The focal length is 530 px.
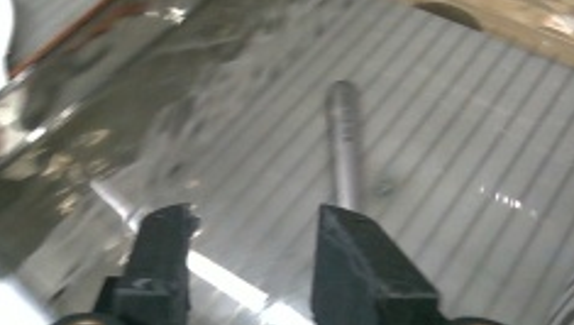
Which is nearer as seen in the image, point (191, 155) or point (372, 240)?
point (372, 240)

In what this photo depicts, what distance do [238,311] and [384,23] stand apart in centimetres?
17.3

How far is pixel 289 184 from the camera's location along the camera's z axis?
23.0 centimetres

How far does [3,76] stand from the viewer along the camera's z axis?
0.770 ft

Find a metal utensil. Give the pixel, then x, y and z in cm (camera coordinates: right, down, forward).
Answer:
(343, 135), at (2.4, -1.1, 24.7)

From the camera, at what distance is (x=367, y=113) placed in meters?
0.256

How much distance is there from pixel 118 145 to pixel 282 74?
0.292ft

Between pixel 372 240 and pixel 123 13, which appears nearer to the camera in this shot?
pixel 372 240

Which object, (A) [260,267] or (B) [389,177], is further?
(B) [389,177]

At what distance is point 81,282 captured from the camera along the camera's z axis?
0.198 m

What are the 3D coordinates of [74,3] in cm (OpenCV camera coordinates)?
(-12.1, -9.0, 29.4)

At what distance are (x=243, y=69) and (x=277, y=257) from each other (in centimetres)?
10.3

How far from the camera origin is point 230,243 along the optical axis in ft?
0.697

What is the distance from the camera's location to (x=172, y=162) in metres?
0.234

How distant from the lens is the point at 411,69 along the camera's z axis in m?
0.274

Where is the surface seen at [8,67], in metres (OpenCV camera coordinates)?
(-0.146, -0.051, 0.263)

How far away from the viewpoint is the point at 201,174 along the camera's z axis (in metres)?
0.230

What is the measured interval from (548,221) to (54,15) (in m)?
0.262
